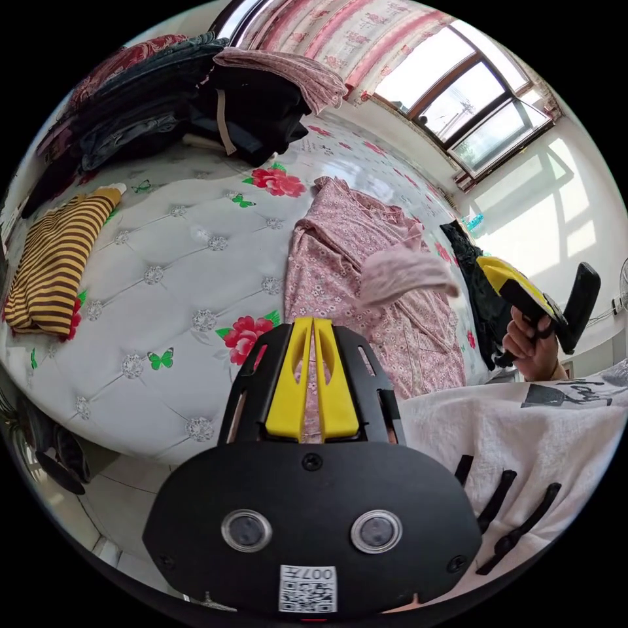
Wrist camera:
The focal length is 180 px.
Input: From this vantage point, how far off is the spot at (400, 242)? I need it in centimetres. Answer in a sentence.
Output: I'd say 48.6 cm.
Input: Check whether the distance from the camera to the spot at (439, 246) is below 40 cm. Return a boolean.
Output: False
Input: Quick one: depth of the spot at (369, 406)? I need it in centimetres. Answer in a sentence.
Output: The depth is 6.7 cm.
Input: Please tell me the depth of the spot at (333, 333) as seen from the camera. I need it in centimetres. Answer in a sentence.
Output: It's about 10.9 cm away.
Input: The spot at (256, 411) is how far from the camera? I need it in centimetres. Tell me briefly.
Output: Looks like 6.5 cm.
